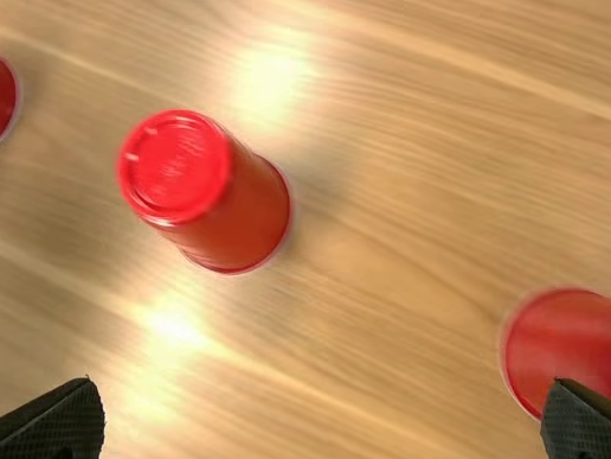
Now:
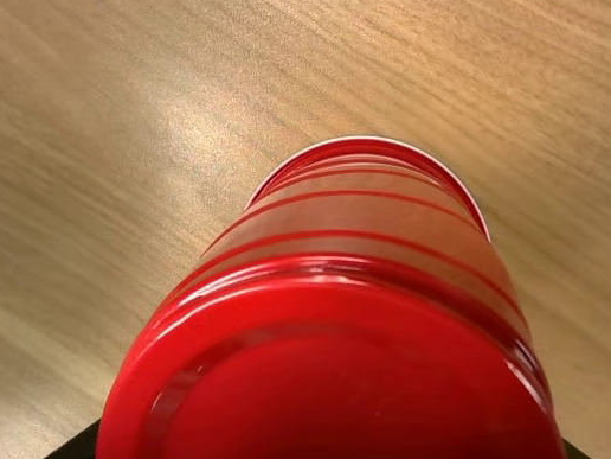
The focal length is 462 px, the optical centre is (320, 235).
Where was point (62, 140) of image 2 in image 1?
[87, 173]
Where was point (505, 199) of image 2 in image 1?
[290, 166]
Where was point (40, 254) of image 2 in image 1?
[73, 230]
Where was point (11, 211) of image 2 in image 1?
[59, 211]
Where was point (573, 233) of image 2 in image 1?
[324, 176]
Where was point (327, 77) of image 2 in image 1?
hidden
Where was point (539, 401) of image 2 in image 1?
on the gripper
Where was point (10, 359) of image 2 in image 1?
[52, 292]
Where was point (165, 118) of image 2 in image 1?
hidden
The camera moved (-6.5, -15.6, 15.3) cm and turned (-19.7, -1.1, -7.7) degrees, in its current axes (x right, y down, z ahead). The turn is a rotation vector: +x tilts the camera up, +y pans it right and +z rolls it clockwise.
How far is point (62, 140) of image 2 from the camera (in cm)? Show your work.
In image 1: (87, 173)
Lens distortion: small
Without the rotation = (87, 173) rotated by (19.7, 1.1, 7.7) degrees = (92, -38)
Disparity in y = -38 - 140 = -178 px
Pixels from centre = -38 - 235 = -273 px
Depth = (focal length * move down - pixels from centre * move ahead) / disparity = (462 * (-15.6) - (-273) * 15.3) / (-178) = (-7207.2 - (-4176.9)) / (-178) = -3030.3 / (-178) = 17.0 cm
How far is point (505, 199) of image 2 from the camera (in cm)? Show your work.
In image 1: (290, 166)
Lens distortion: small
Without the rotation = (290, 166) rotated by (19.7, 1.1, 7.7) degrees = (318, -15)
Disparity in y = -15 - 199 = -214 px
Pixels from centre = -15 - 235 = -250 px
Depth = (focal length * move down - pixels from centre * move ahead) / disparity = (462 * (-15.6) - (-250) * 15.3) / (-214) = (-7207.2 - (-3825)) / (-214) = -3382.2 / (-214) = 15.8 cm
